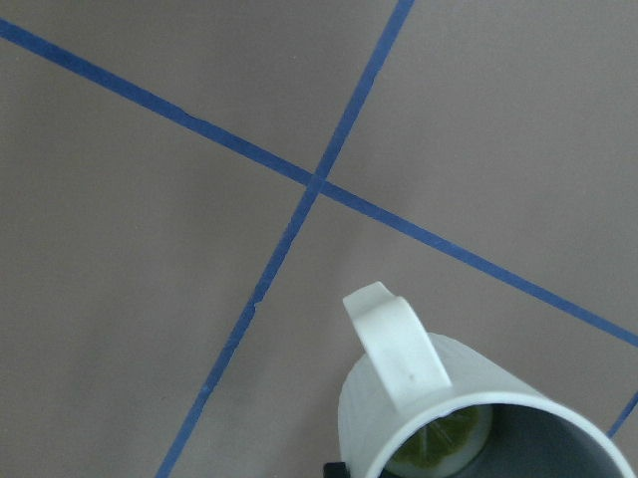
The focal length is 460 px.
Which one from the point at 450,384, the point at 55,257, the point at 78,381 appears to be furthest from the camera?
the point at 78,381

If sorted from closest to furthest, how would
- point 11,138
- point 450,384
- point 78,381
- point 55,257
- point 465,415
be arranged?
point 450,384
point 465,415
point 11,138
point 55,257
point 78,381

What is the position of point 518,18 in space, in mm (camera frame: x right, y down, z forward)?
(138, -155, 320)

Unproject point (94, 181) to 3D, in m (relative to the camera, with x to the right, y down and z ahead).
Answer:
(-0.147, -0.039, 0.302)

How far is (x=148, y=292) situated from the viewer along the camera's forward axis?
33.2 cm

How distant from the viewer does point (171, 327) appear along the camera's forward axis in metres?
0.343

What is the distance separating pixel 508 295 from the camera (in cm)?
39.0

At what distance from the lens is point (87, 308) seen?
327 millimetres

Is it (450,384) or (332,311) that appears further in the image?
(332,311)

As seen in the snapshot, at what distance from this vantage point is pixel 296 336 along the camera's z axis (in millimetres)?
364

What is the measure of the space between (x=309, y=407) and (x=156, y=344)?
136mm

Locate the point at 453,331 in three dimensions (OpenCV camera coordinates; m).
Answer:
(0.113, 0.075, 0.391)

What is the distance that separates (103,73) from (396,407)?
0.860ft

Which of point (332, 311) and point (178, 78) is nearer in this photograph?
point (178, 78)

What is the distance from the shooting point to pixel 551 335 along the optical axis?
0.412 m

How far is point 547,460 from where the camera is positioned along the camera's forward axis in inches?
6.43

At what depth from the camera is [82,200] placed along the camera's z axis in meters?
0.304

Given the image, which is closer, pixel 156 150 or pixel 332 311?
pixel 156 150

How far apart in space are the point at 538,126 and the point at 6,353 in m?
0.420

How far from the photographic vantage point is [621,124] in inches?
14.19

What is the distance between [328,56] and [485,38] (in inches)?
4.40

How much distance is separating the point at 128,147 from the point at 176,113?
0.039 metres

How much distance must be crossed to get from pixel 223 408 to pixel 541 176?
1.022ft
